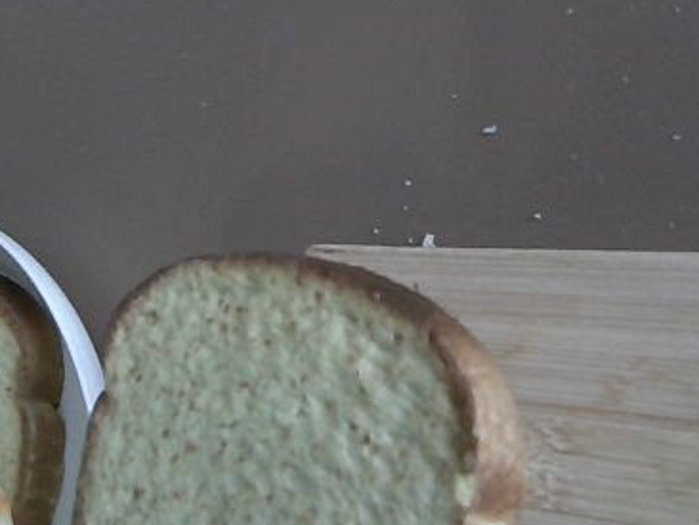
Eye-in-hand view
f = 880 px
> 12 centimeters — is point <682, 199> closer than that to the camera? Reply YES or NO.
NO
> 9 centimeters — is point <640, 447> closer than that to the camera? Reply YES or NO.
NO
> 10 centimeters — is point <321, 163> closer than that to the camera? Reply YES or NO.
NO
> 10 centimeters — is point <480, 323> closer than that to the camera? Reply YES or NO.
NO
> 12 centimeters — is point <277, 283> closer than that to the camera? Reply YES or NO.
NO
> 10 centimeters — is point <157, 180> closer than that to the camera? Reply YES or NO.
NO
